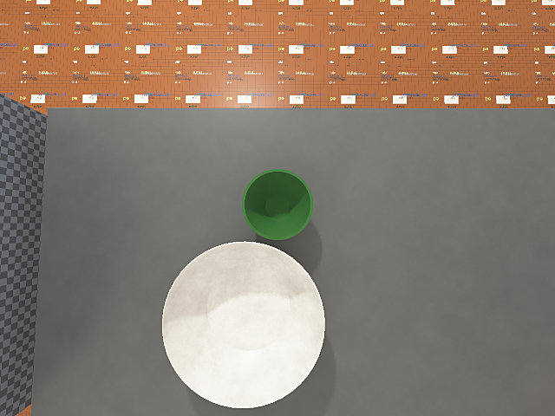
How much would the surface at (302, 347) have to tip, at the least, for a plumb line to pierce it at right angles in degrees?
Roughly 55 deg.
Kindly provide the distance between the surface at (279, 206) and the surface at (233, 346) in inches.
Roughly 10.7 inches.
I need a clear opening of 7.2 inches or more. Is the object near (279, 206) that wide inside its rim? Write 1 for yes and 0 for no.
0
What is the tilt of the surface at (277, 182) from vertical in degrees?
Roughly 32 deg.
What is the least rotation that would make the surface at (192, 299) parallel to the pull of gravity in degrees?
Roughly 41 deg.
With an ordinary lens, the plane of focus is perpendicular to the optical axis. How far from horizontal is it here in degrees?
Roughly 3 deg.
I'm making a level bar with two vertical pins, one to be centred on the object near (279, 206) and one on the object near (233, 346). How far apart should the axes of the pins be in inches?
Roughly 7.7 inches.
